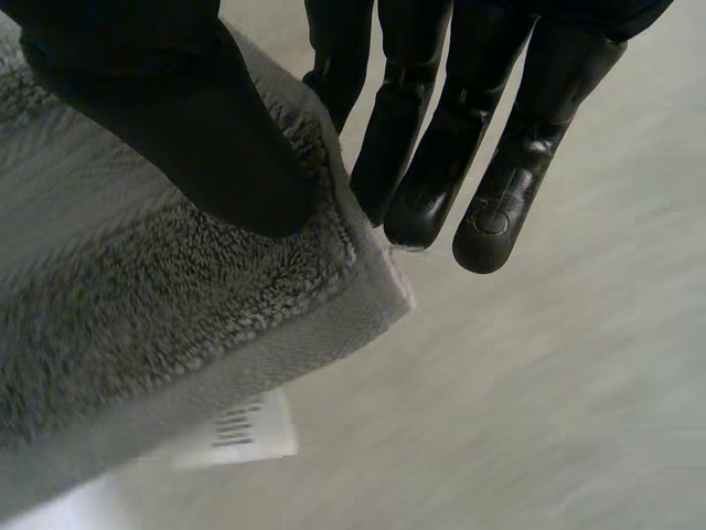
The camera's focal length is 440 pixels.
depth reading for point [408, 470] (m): 0.571
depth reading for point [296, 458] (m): 0.556
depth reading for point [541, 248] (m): 0.595
